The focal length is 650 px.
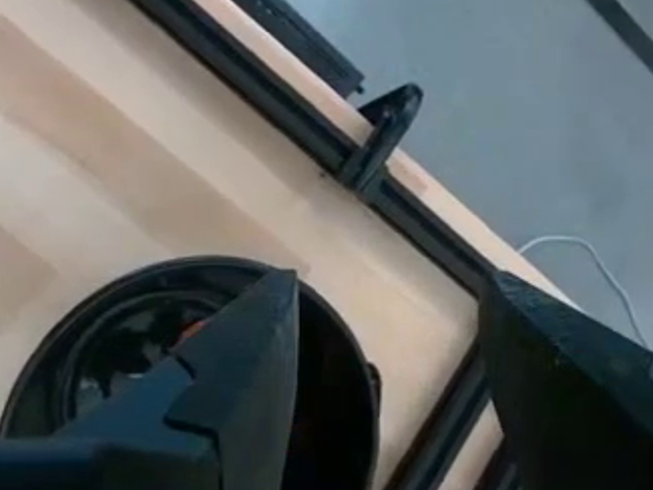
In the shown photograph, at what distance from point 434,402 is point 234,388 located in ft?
1.209

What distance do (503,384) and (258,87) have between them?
30.7cm

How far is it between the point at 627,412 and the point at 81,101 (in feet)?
1.140

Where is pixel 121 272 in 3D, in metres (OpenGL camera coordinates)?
(-0.111, -0.014, -0.360)

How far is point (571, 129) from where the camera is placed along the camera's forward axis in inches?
58.99

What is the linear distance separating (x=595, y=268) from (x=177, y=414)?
157.3 centimetres

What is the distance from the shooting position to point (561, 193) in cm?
147.7

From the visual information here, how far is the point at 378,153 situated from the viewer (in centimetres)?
37.6

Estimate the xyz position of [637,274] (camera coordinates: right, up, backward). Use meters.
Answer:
(0.746, -0.068, -1.545)

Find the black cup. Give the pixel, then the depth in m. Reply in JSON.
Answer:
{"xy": [332, 410], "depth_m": 0.306}

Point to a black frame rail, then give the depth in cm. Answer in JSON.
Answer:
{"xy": [207, 41], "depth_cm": 36.7}

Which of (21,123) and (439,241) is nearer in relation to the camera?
(21,123)

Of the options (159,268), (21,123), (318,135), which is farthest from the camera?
(318,135)

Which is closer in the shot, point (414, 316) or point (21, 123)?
point (21, 123)

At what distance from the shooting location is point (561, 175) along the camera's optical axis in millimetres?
1479

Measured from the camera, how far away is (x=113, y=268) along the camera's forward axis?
14.12 inches

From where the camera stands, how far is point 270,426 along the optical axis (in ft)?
0.265

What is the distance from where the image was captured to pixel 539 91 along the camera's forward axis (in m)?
1.472

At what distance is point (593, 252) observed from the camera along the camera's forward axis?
150.0cm
